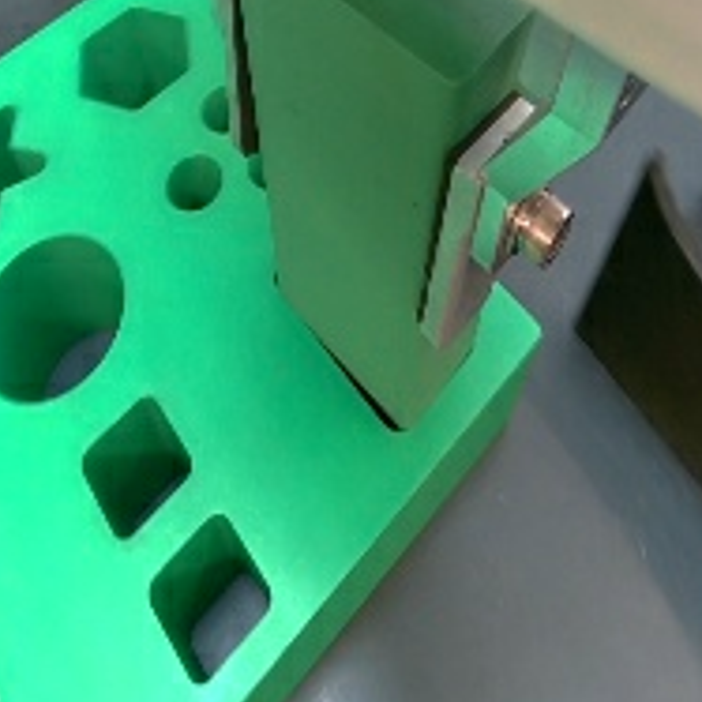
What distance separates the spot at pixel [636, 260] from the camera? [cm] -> About 21cm.
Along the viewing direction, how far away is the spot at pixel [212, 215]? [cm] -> 22cm.
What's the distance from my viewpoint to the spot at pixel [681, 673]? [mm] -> Somewhere near 207mm.
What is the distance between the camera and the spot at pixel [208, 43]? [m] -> It's 0.26m away.
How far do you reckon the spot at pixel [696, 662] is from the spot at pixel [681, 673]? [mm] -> Close to 6mm.
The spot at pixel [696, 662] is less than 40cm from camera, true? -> yep
